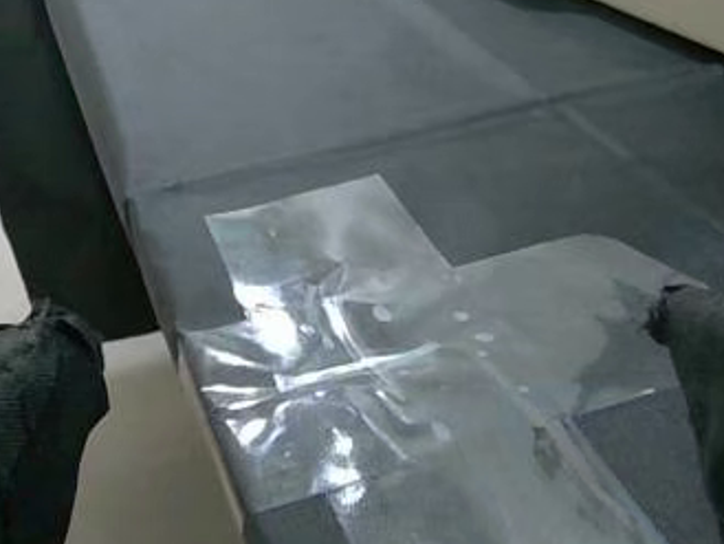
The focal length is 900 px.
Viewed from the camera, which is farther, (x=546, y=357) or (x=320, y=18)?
(x=320, y=18)

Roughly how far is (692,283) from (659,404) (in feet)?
0.15

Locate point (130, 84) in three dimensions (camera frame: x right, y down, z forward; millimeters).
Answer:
(-84, -68, 321)

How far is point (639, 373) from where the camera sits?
20.2cm

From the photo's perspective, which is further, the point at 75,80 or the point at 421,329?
the point at 75,80

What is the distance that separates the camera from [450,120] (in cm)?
29.6

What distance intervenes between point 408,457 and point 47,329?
108mm

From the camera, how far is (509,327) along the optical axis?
0.21 metres

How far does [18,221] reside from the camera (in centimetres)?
83.7

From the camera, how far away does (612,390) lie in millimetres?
198

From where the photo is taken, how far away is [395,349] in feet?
0.69

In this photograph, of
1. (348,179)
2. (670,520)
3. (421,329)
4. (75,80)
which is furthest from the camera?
(75,80)

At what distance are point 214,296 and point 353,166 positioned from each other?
70 millimetres

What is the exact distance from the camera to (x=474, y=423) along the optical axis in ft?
0.63

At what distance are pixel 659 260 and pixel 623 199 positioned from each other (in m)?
0.03

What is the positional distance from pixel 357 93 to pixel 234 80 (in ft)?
0.15

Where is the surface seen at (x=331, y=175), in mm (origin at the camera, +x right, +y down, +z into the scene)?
(-9, -29, 271)

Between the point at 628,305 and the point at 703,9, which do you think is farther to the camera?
the point at 703,9

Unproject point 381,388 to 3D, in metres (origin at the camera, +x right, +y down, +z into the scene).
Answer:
(0.005, 0.026, 0.200)

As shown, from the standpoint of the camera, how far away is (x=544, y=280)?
0.23 m

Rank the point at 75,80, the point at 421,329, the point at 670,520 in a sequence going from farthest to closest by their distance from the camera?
1. the point at 75,80
2. the point at 421,329
3. the point at 670,520

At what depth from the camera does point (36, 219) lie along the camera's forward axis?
2.736 ft

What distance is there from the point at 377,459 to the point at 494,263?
0.07 m
